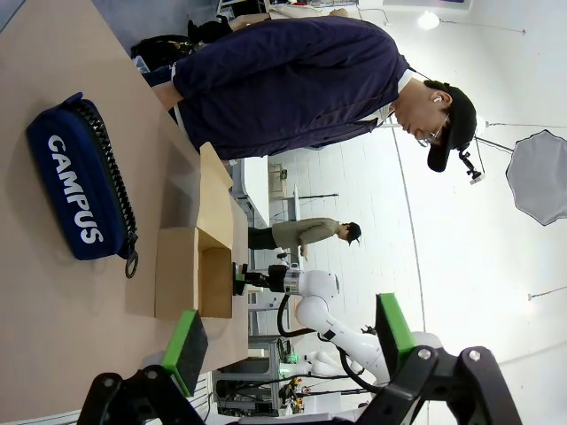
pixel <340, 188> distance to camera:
4.51 metres.
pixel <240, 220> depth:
1.24 metres.
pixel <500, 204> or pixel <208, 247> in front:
Pixel <208, 247>.
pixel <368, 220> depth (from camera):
4.32 metres.
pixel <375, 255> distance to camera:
4.20 metres.
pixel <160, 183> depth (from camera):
0.64 metres.
